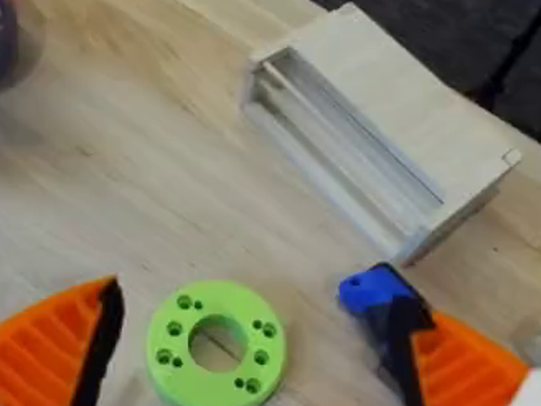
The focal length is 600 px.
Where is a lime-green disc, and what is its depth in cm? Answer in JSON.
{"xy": [218, 395], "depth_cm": 36.2}
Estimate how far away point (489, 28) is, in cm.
189.1
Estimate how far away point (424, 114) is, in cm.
43.8
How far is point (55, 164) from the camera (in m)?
0.439
